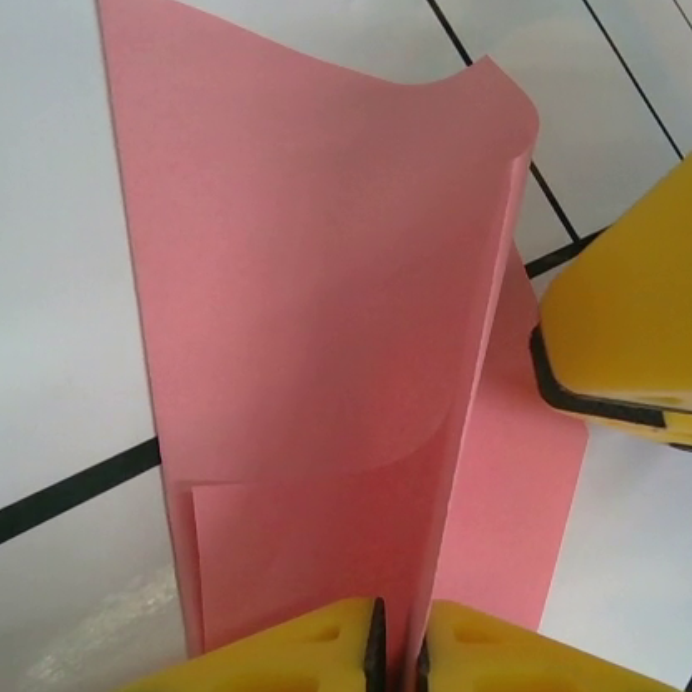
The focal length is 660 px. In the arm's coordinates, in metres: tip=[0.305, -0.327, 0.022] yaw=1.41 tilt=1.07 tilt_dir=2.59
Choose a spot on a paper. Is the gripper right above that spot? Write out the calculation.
Paper: at (320, 210)
Where the gripper would land: (399, 629)
Offset right in the image ≈ -0.011 m
Offset up in the image ≈ 0.080 m
Image right, in the arm's axes = (cos(yaw), sin(yaw)) = (cos(1.41), sin(1.41)) = (0.160, 0.987)
Image up, in the arm's axes = (-sin(yaw), cos(yaw)) = (-0.987, 0.160)
Move = offset right × image right + offset up × image up = -0.011 × (0.160, 0.987) + 0.080 × (-0.987, 0.160) = (-0.081, 0.002) m
Goal = tip + move = (0.305, -0.327) + (-0.081, 0.002) = (0.224, -0.325) m
Length of the move = √((-0.081)² + 0.002²) = 0.081 m
Lined up (within 0.02 m)? 0.081 ≥ 0.02, so no
